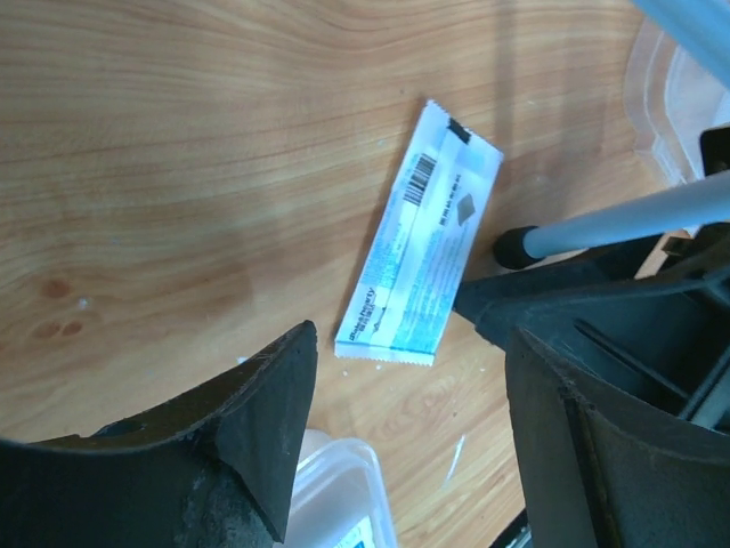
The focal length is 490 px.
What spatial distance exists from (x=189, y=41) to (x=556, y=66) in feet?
0.579

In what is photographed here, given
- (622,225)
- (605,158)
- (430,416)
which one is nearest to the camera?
(622,225)

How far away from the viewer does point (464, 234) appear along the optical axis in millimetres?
220

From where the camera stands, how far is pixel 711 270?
16.8 centimetres

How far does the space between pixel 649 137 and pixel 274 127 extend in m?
0.266

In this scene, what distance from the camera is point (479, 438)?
0.944 ft

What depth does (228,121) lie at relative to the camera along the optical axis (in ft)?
0.466

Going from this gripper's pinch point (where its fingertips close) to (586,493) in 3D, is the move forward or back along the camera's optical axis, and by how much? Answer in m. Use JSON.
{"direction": "back", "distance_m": 0.072}

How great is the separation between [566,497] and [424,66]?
0.497 feet

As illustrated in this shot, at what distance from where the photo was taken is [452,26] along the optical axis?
18.3 cm

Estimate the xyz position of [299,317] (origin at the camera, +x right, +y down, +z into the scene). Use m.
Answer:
(-0.023, 0.016, 0.177)

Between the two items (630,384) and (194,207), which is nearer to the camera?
(194,207)

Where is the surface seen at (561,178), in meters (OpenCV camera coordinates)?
(0.109, -0.053, 0.265)

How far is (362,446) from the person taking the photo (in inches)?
7.24

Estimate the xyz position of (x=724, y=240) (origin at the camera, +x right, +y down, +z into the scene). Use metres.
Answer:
(0.139, -0.013, 0.177)

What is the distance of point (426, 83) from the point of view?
0.183m

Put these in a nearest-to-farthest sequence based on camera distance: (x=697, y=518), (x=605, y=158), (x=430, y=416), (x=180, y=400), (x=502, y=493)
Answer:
(x=697, y=518)
(x=180, y=400)
(x=430, y=416)
(x=605, y=158)
(x=502, y=493)

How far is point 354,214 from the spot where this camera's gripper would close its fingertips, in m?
0.054

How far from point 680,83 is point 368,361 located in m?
0.310

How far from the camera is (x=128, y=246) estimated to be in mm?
135

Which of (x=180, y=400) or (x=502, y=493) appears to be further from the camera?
(x=502, y=493)

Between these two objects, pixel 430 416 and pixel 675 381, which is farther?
pixel 430 416

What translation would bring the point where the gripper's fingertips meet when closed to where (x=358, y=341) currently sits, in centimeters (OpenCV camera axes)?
(-1.6, 0.8, 4.9)

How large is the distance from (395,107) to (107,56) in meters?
0.091

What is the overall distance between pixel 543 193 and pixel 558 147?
0.083 ft

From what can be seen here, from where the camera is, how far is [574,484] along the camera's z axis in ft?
0.272

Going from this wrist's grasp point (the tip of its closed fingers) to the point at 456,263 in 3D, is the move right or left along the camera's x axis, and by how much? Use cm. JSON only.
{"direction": "right", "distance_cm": 2.8}
